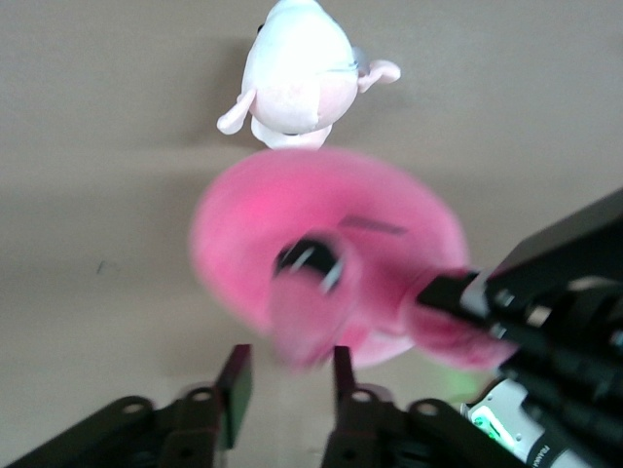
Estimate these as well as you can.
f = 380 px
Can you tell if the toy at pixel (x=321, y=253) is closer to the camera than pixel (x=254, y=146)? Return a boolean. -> True
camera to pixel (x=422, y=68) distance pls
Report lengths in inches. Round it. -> About 19 inches.
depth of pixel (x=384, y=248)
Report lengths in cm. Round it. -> About 26 centimeters.
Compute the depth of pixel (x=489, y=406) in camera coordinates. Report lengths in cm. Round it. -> About 65 centimeters.
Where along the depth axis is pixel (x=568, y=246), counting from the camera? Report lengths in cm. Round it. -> About 16 centimeters.
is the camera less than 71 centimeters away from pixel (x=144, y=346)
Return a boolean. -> True
